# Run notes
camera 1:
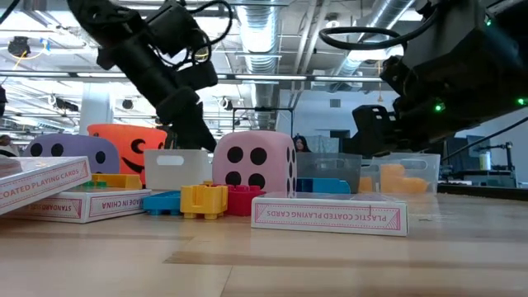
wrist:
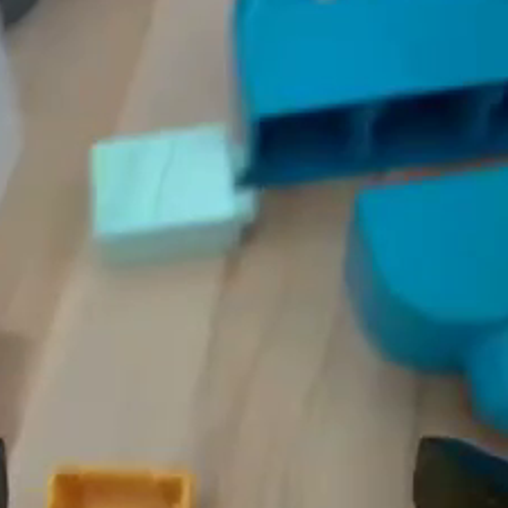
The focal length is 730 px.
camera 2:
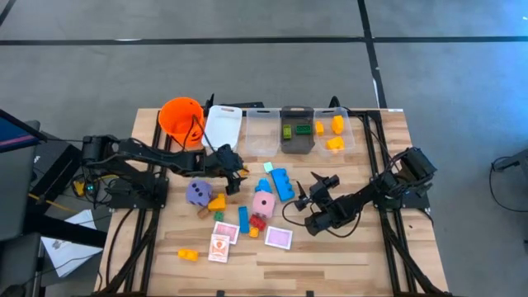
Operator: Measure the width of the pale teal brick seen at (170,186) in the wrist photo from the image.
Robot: 4.0 centimeters
